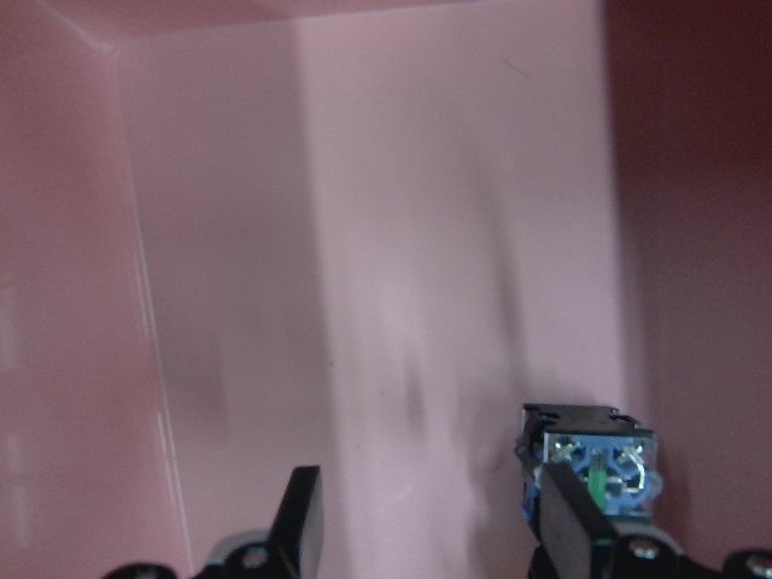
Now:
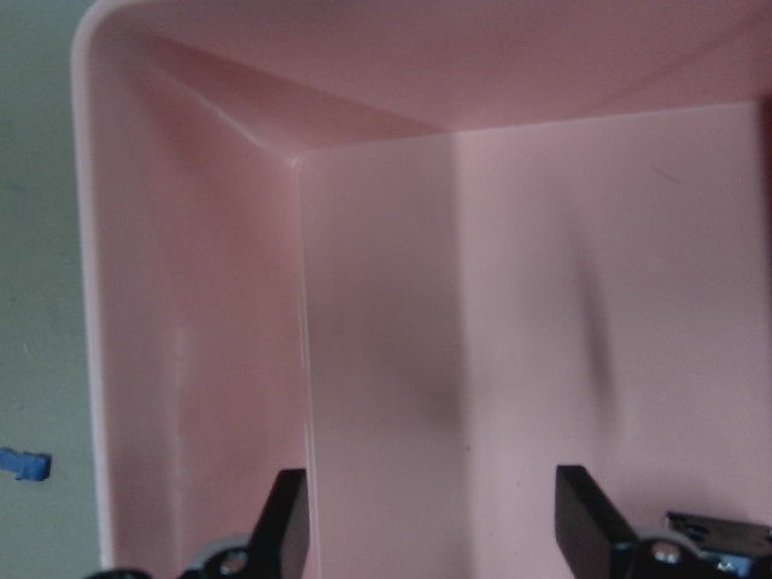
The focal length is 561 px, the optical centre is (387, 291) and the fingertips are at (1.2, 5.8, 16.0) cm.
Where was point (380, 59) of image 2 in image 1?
out of view
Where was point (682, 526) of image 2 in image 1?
[536, 414]
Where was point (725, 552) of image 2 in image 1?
[575, 433]
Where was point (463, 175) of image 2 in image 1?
[309, 69]
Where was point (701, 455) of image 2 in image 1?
[553, 347]
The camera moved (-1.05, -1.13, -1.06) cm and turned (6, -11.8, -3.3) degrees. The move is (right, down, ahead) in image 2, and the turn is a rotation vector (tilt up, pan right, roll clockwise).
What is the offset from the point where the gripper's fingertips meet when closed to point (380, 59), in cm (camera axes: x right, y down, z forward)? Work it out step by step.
Match in image 1: out of view, so can't triangulate
Depth by eye ≈ 14.2 cm
Right of the camera = (x − centre x) × depth ÷ focal length = (380 − 387) × 14.2 ÷ 561 = -0.2 cm
Down from the camera = (y − centre y) × depth ÷ focal length = (59 − 291) × 14.2 ÷ 561 = -5.9 cm
From the fingertips = (right, down, depth) − fingertips = (-0.2, -5.9, 14.2) − (1.2, 5.8, 16.0) = (-1.4, -11.7, -1.8) cm
Is that point where the fingertips would close? no
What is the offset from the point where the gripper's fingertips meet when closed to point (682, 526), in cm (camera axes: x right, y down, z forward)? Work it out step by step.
Match in image 1: (536, 414)
Lens distortion: small
Corrected for the turn = (536, 414) rotated by (-6, 11.8, 3.3) degrees = (666, 503)
Shift in y = 503 − 526 = -23 px
Pixels from centre = 503 − 291 = 212 px
Depth = (focal length × move down − pixels from centre × move ahead) ÷ shift = (561 × (-1.13) − 212 × (-1.06)) ÷ (-23) = (-633.93 − (-224.72)) ÷ (-23) = -409.21 ÷ (-23) = 17.8 cm
Right of the camera = (x − centre x) × depth ÷ focal length = (682 − 387) × 17.8 ÷ 561 = 9.4 cm
Down from the camera = (y − centre y) × depth ÷ focal length = (526 − 291) × 17.8 ÷ 561 = 7.5 cm
From the fingertips = (right, down, depth) − fingertips = (9.4, 7.5, 17.8) − (1.2, 5.8, 16.0) = (8.2, 1.7, 1.8) cm
Is that point where the fingertips would close? no
